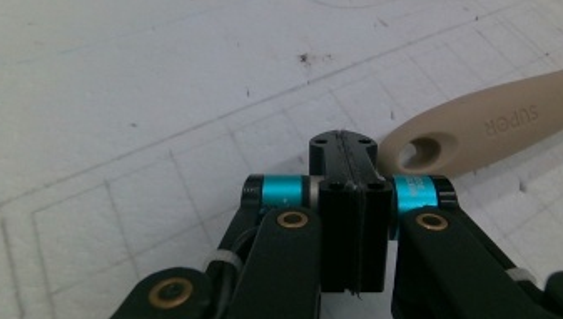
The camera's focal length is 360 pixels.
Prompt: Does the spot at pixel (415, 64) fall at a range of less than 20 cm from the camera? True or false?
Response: true

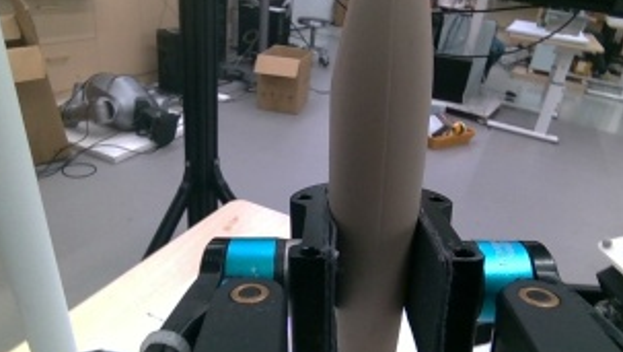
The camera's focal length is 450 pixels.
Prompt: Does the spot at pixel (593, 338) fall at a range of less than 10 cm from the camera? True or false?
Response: true

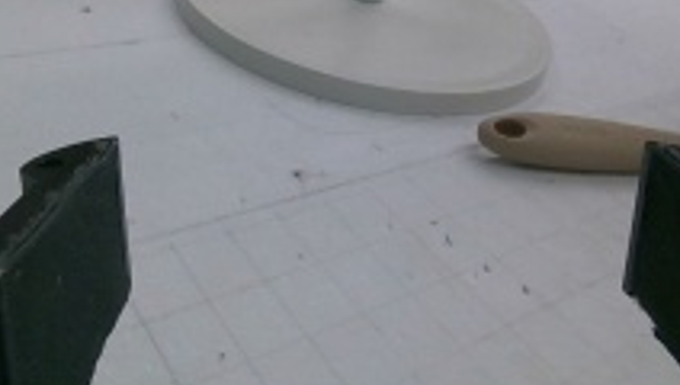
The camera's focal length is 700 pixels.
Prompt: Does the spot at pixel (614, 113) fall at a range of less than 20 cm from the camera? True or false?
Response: false

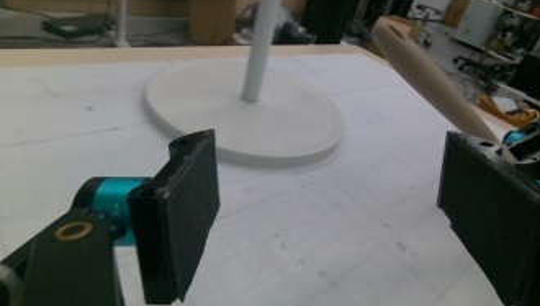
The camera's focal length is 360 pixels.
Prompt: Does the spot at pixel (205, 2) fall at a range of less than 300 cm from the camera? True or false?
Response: true

